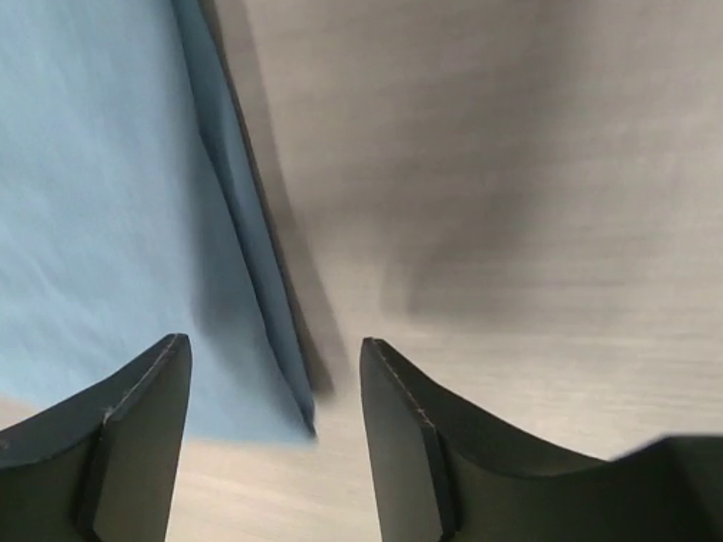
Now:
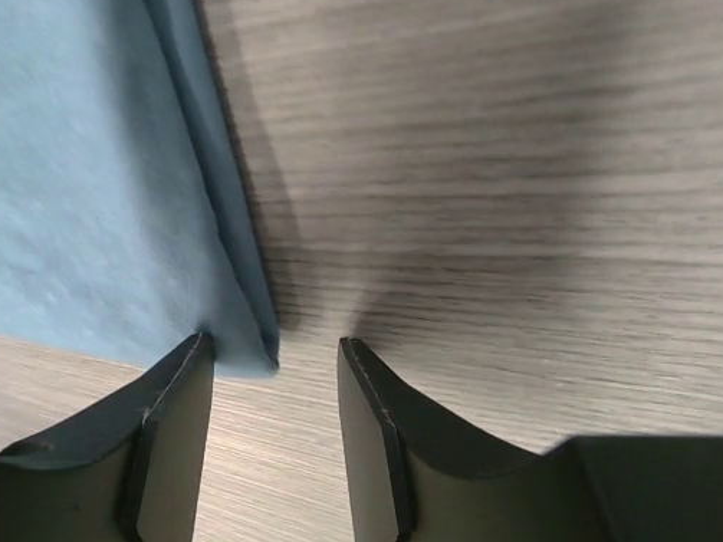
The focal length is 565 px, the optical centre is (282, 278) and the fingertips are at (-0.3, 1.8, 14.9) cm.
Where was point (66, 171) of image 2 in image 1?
[137, 281]
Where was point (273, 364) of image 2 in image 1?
[310, 431]
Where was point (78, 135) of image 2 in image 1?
[149, 254]
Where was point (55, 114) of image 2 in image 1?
[131, 236]
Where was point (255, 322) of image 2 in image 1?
[293, 398]
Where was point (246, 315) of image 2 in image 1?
[286, 394]
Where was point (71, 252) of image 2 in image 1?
[134, 343]
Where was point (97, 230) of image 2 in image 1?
[161, 326]
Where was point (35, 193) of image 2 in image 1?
[106, 295]
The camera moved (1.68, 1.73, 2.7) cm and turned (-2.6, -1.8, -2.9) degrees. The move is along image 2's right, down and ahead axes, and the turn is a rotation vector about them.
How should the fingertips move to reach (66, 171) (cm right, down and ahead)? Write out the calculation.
In image 1: (137, 281)
Lens distortion: small
With the camera's turn undone = (137, 281) rotated by (2.6, 1.8, 2.9) degrees = (156, 249)
Disparity in x = 156 - 66 = 90 px
Pixels from centre = 156 - 282 = -126 px
Depth = (focal length * move right - pixels from centre * move ahead) / disparity = (565 * 1.68 - (-126) * 2.7) / 90 = (949.2 - (-340.2)) / 90 = 1289.4 / 90 = 14.3 cm
Right of the camera = (x - centre x) * depth / focal length = (66 - 282) * 14.3 / 565 = -5.5 cm
Down from the camera = (y - centre y) * depth / focal length = (171 - 278) * 14.3 / 565 = -2.7 cm
From the fingertips = (right, down, depth) - fingertips = (-5.5, -2.7, 14.3) - (-0.3, 1.8, 14.9) = (-5.2, -4.5, -0.6) cm
Between the fingers? no
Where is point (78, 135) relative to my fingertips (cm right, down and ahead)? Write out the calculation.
In image 1: (149, 254)
Lens distortion: small
With the camera's turn undone = (149, 254) rotated by (2.6, 1.8, 2.9) degrees = (169, 222)
Disparity in x = 169 - 78 = 91 px
Pixels from centre = 169 - 282 = -113 px
Depth = (focal length * move right - pixels from centre * move ahead) / disparity = (565 * 1.68 - (-113) * 2.7) / 91 = (949.2 - (-305.1)) / 91 = 1254.3 / 91 = 13.8 cm
Right of the camera = (x - centre x) * depth / focal length = (78 - 282) * 13.8 / 565 = -5.0 cm
Down from the camera = (y - centre y) * depth / focal length = (135 - 278) * 13.8 / 565 = -3.5 cm
From the fingertips = (right, down, depth) - fingertips = (-5.0, -3.5, 13.8) - (-0.3, 1.8, 14.9) = (-4.7, -5.3, -1.1) cm
Between the fingers? no
